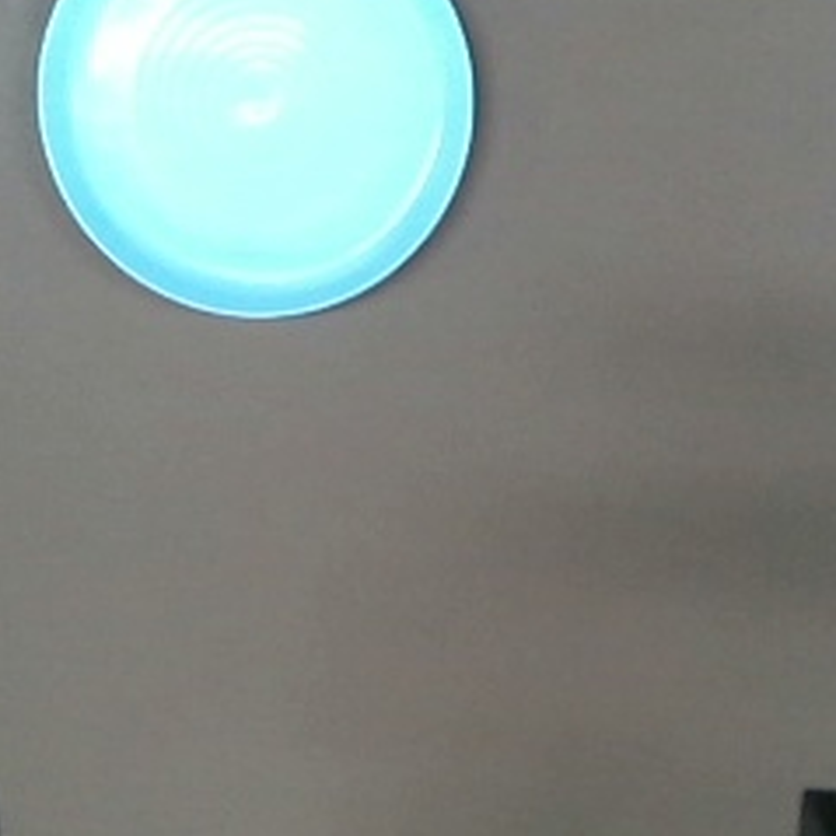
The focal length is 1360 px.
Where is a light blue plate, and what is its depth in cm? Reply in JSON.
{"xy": [257, 61], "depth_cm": 58.8}
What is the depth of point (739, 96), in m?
0.605
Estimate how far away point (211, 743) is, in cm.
64.2
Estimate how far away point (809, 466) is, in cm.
63.2
